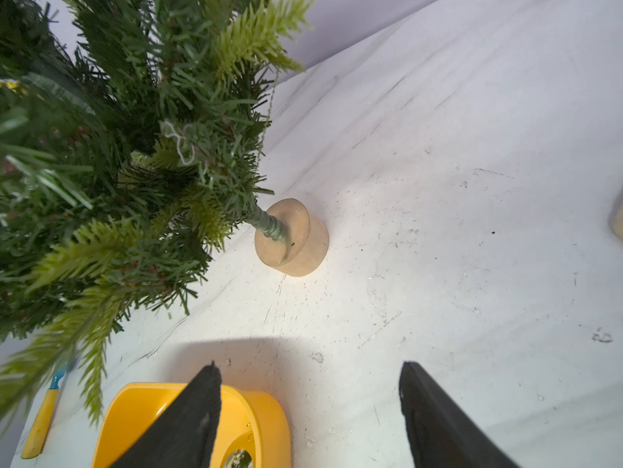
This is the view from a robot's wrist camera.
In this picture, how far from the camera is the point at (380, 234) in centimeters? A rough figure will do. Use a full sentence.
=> Seen from the camera, the point at (380, 234) lies at a depth of 29 centimetres.
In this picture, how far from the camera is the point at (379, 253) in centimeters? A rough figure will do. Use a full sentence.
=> Seen from the camera, the point at (379, 253) lies at a depth of 28 centimetres.
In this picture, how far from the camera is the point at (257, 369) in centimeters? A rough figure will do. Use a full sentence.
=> Seen from the camera, the point at (257, 369) lies at a depth of 31 centimetres.
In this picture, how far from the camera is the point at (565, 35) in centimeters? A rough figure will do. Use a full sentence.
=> Seen from the camera, the point at (565, 35) lies at a depth of 26 centimetres.
